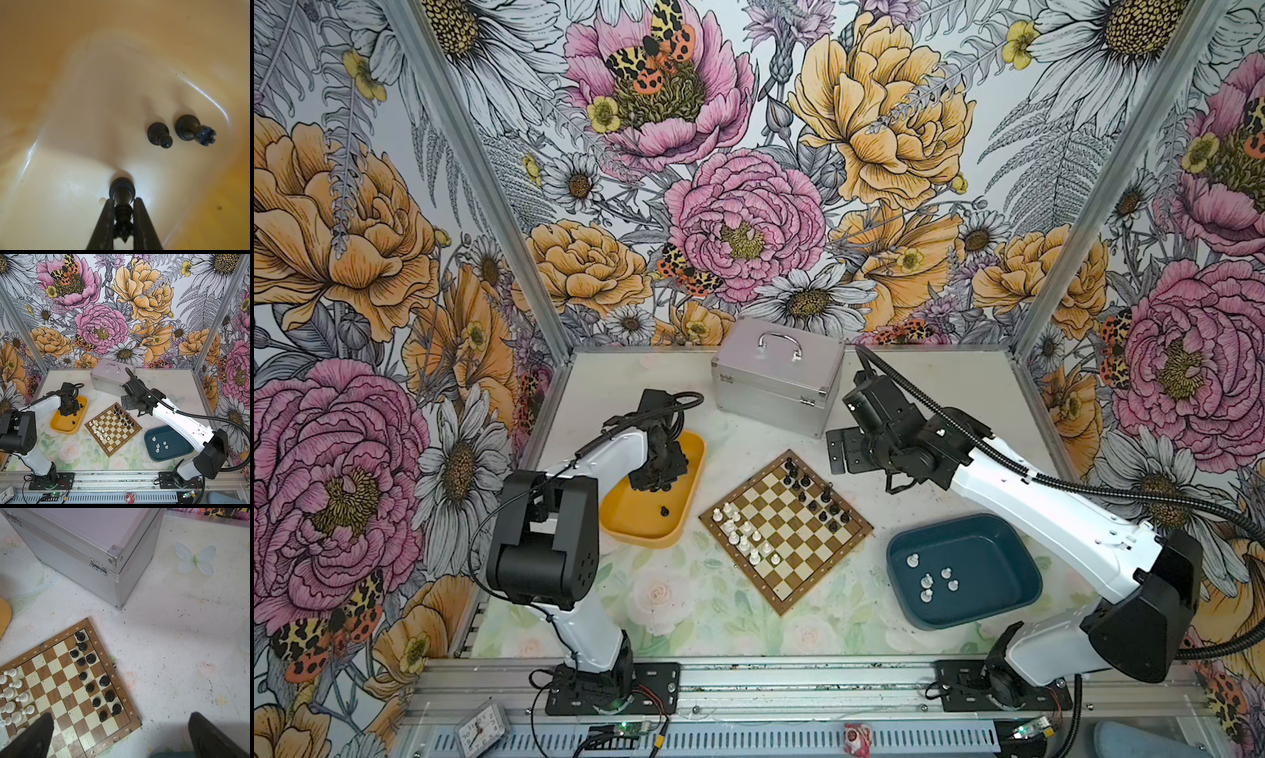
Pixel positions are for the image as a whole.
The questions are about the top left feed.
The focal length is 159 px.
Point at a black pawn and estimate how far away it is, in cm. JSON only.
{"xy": [159, 136], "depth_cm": 10.1}
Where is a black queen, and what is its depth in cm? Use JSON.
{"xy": [123, 196], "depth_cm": 11.0}
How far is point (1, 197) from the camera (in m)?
0.120
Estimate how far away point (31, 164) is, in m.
0.118
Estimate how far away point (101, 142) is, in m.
0.117
